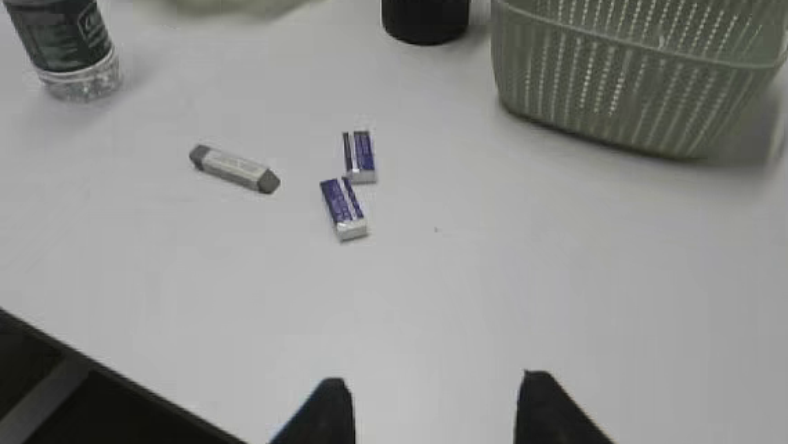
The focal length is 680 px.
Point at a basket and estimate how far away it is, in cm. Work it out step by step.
Position in the image: (653, 67)
Opposite edges: (494, 69), (777, 69)
Size in pixels = 777 - 494 = 283 px
True size ≈ 19.2 cm
Distance from the camera = focal length × true size / size in pixels = 680 × 19.2 / 283 = 46.1 cm
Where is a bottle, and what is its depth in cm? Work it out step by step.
Position in the image: (57, 18)
Opposite edges: (26, 48), (101, 19)
Size in pixels = √((101 - 26)² + (48 - 19)²) = 80 px
True size ≈ 5.5 cm
Distance from the camera = focal length × true size / size in pixels = 680 × 5.5 / 80 = 46.8 cm
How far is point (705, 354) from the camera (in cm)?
40.3
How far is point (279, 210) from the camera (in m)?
0.461
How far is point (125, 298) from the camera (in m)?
0.413
